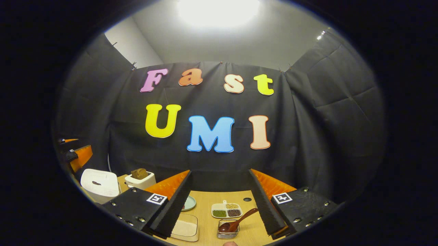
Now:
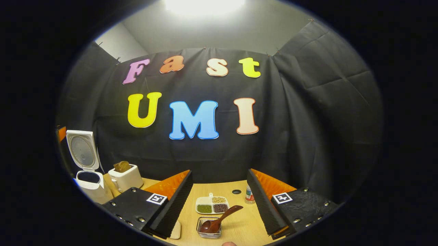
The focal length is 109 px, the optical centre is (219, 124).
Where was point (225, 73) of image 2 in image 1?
[241, 90]
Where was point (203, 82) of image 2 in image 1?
[220, 97]
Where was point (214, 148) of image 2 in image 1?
[229, 160]
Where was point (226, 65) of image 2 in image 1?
[241, 81]
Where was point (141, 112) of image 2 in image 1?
[160, 122]
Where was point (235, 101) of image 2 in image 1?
[250, 119]
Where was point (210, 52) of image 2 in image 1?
[227, 67]
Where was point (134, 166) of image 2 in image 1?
[152, 174]
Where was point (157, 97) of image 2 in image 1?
[176, 110]
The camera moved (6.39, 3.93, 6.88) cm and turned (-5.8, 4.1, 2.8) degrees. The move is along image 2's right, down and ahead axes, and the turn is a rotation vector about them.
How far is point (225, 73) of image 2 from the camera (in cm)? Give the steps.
Same point in image 1: (241, 90)
Lens distortion: too large to triangulate
Estimated depth ≈ 82.9 cm
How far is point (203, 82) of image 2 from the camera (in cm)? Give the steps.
Same point in image 1: (220, 97)
Lens distortion: too large to triangulate
Estimated depth ≈ 78.6 cm
